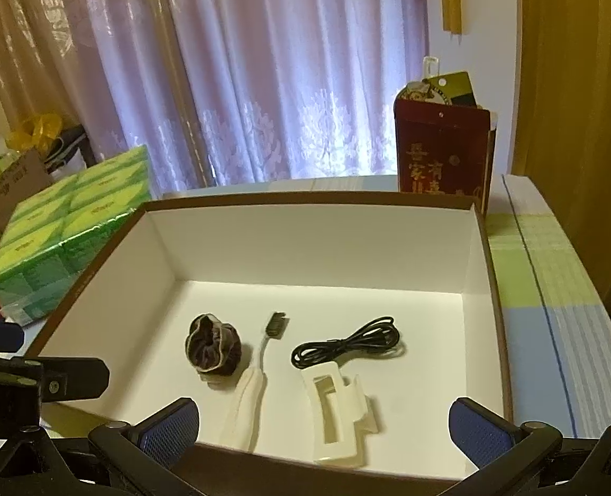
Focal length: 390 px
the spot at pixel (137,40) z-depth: 117 centimeters.
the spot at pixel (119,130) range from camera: 140 centimeters.
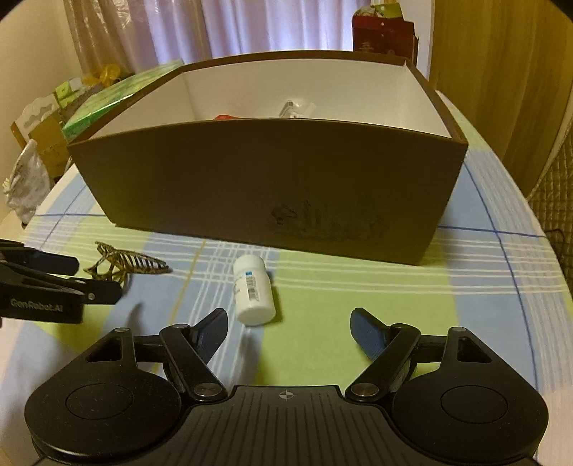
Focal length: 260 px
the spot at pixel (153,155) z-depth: 17 centimeters.
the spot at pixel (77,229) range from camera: 28 centimeters.
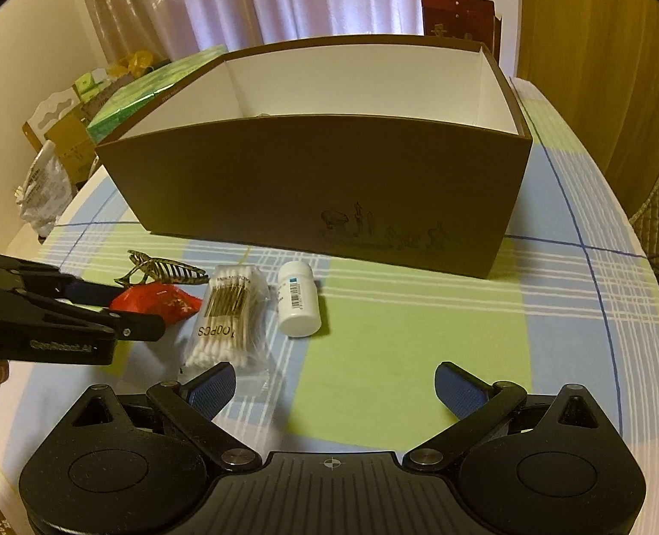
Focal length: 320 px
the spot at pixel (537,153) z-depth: 30 centimeters.
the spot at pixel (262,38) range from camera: 113 centimeters.
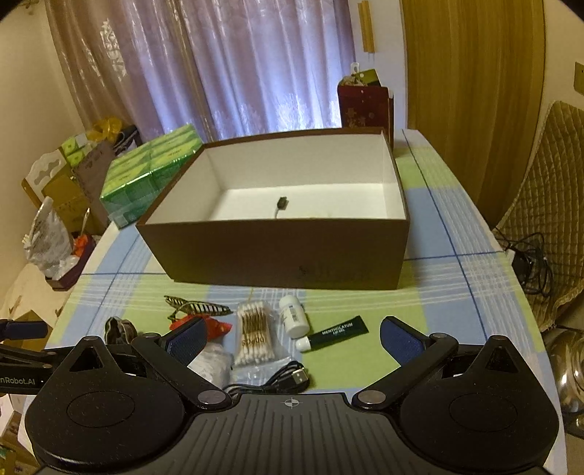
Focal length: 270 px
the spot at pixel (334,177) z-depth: 49 centimeters.
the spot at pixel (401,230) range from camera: 25 centimeters.
